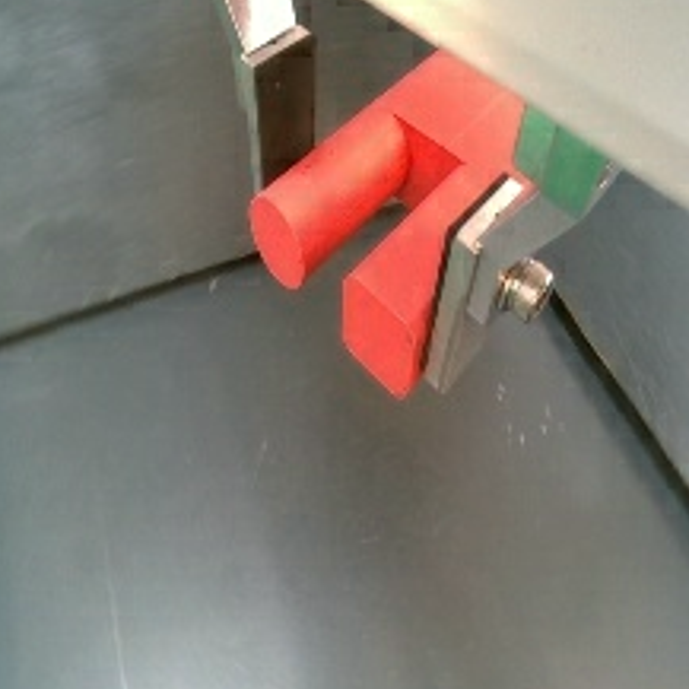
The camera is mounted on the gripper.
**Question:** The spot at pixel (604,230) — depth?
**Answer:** 27.1 centimeters

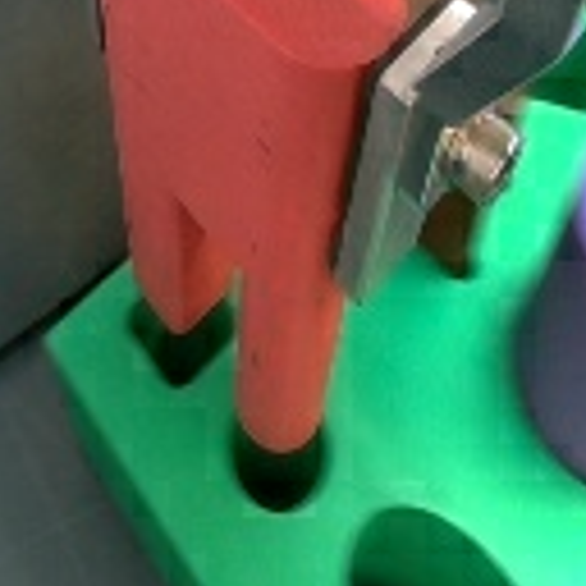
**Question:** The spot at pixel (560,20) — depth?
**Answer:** 9.7 centimeters

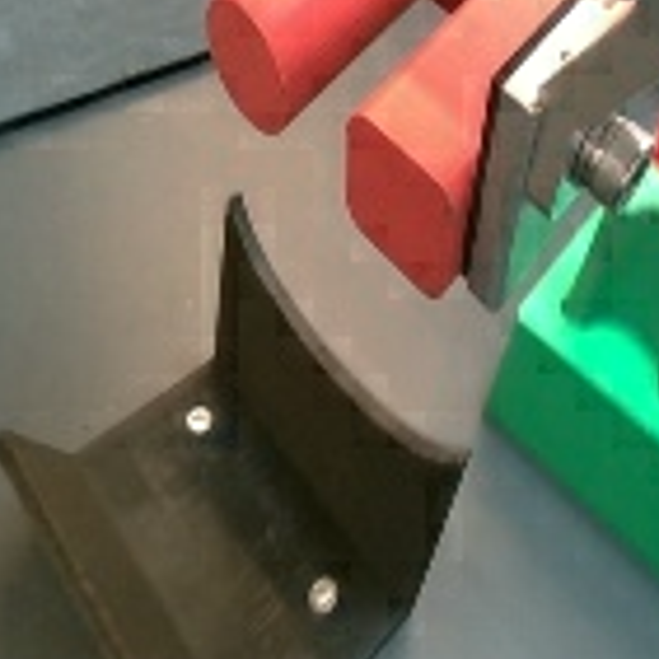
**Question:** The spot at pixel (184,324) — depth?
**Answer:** 34.8 centimeters

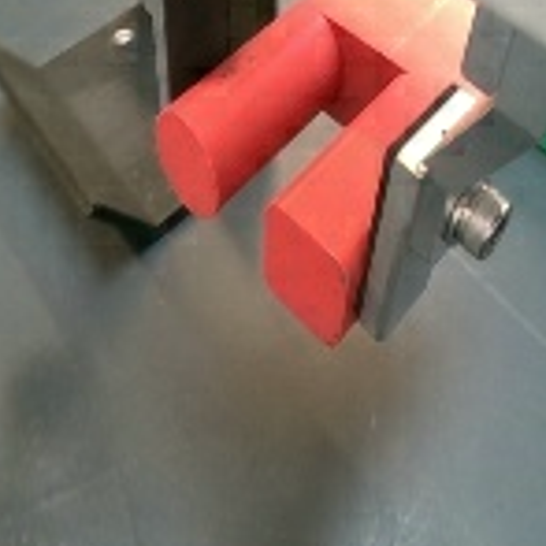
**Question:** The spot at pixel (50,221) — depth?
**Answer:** 28.3 centimeters

